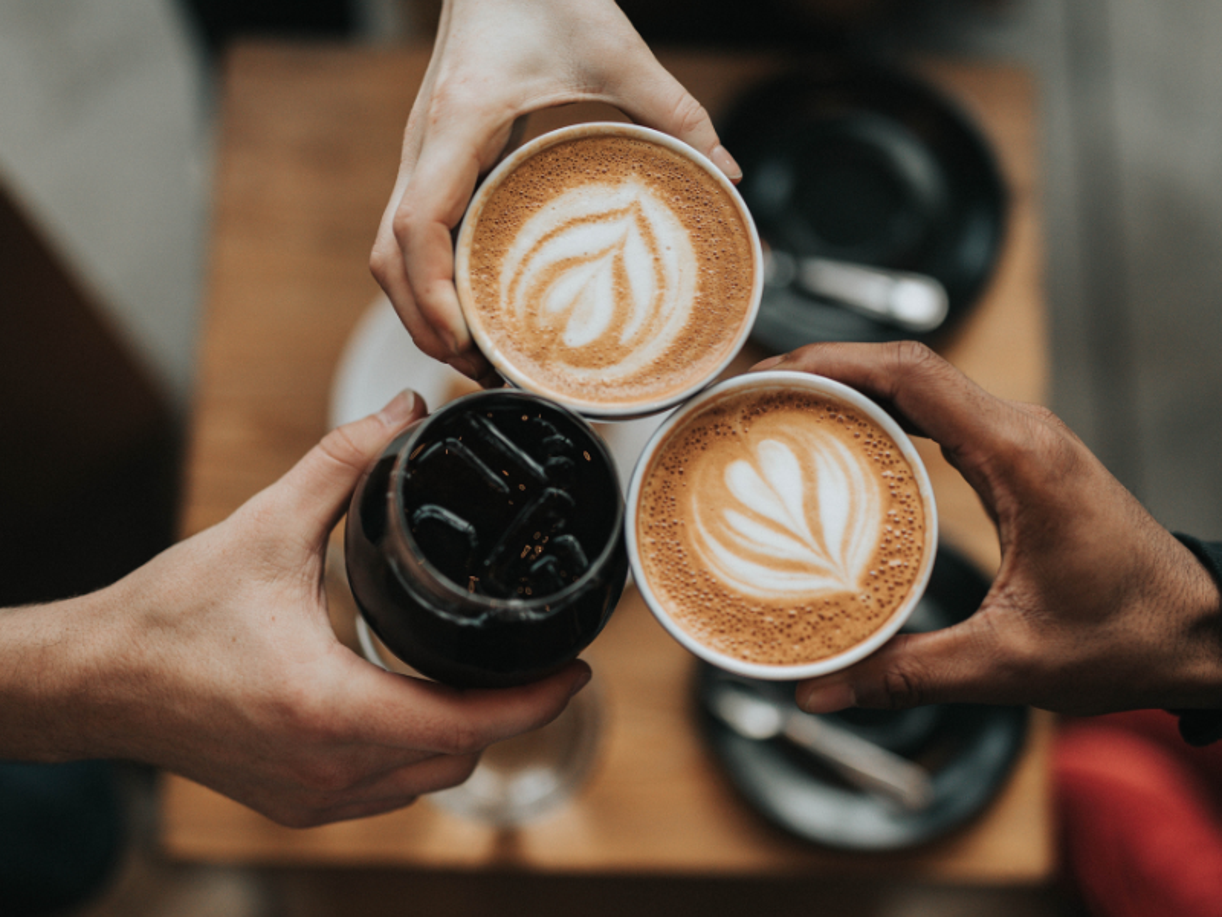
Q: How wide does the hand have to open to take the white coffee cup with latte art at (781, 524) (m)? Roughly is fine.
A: Roughly 0.10 meters.
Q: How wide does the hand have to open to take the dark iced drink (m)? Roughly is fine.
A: Roughly 0.09 meters.
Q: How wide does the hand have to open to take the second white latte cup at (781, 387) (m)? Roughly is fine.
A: Roughly 0.10 meters.
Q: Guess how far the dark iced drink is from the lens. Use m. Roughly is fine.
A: Somewhere near 0.37 meters.
